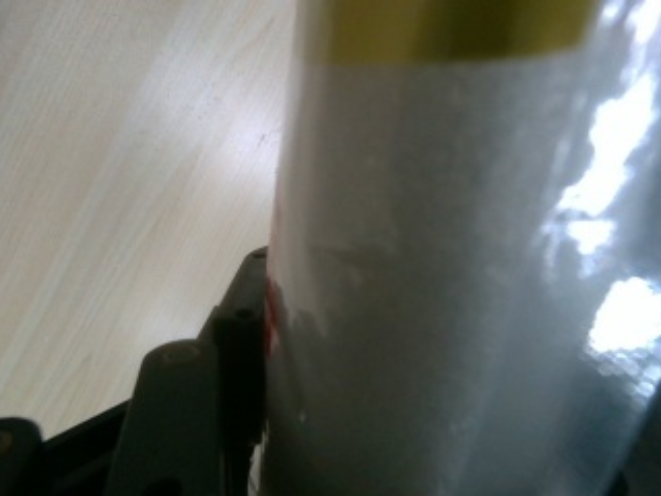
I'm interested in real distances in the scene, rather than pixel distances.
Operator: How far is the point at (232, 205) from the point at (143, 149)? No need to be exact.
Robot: 13 centimeters.
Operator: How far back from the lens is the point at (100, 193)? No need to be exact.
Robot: 23 centimeters.
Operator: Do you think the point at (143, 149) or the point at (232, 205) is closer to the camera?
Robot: The point at (143, 149).
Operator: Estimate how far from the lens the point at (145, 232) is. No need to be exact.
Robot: 28 centimeters.
